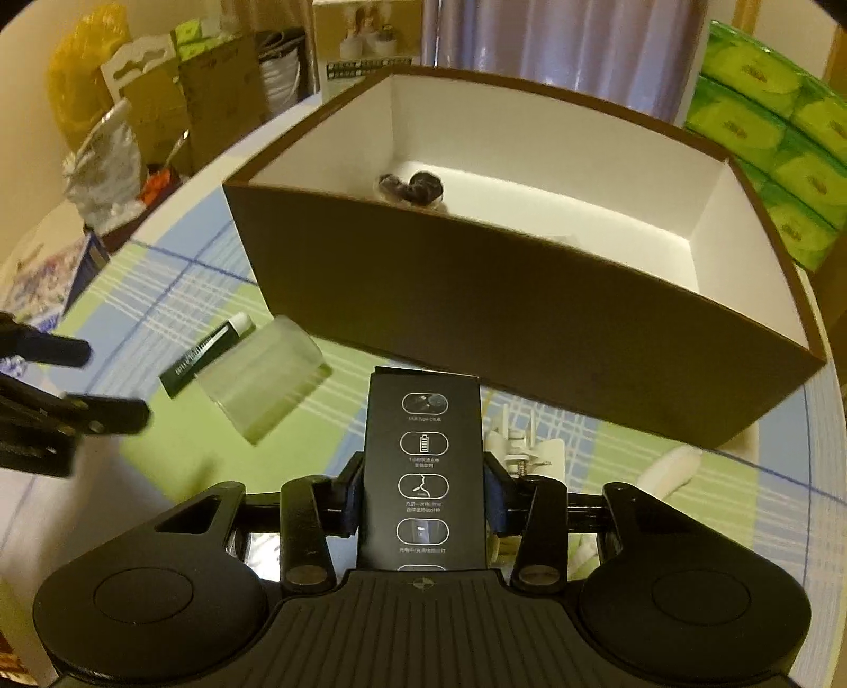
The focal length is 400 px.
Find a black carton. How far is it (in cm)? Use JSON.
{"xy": [424, 498], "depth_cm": 11.3}
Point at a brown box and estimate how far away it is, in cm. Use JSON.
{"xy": [601, 266], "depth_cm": 14.7}
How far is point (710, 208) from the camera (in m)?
0.29
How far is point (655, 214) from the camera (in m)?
0.34
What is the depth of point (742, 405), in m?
0.18
